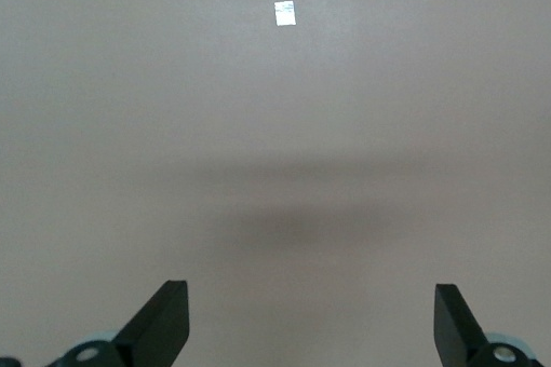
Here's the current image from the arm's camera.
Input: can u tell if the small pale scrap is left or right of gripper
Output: left
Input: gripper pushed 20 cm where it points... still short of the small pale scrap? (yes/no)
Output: Yes
